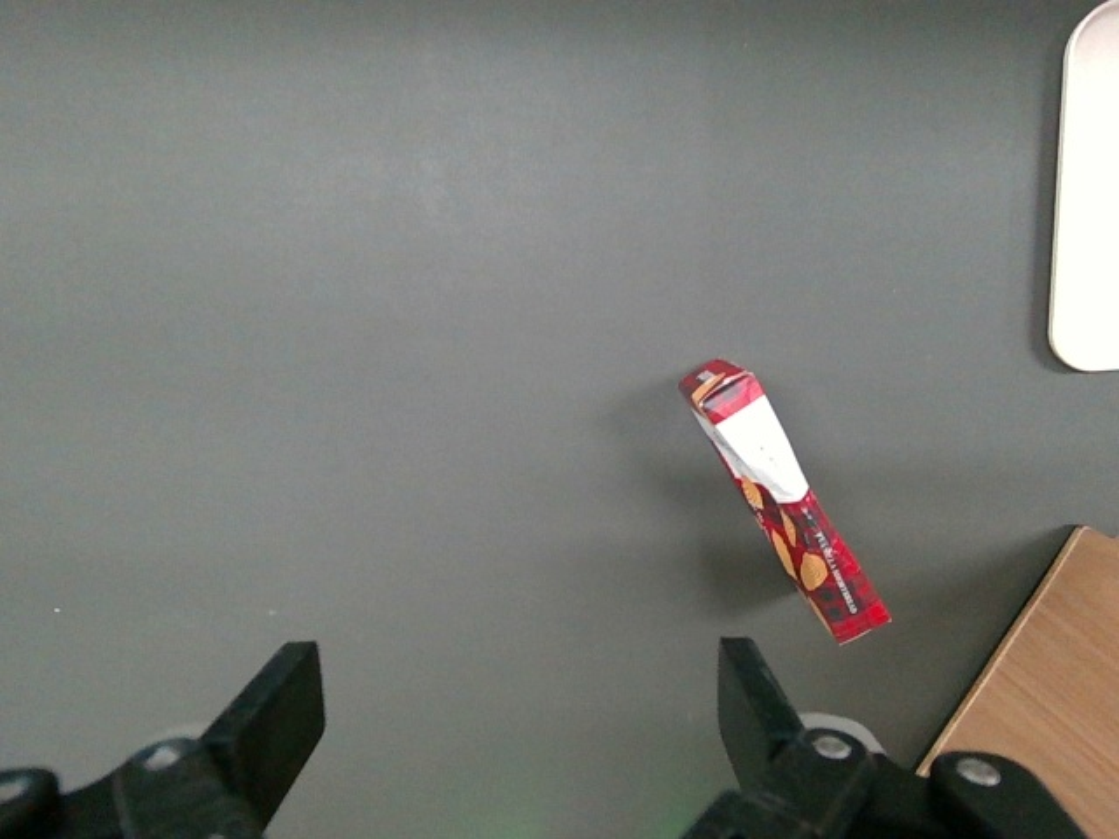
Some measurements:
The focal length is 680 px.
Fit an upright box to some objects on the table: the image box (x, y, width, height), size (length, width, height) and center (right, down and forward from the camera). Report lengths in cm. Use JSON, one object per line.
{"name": "red snack box", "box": [678, 360, 212, 283], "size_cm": [21.7, 4.6, 11.1], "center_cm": [16.3, 5.4, 51.4]}

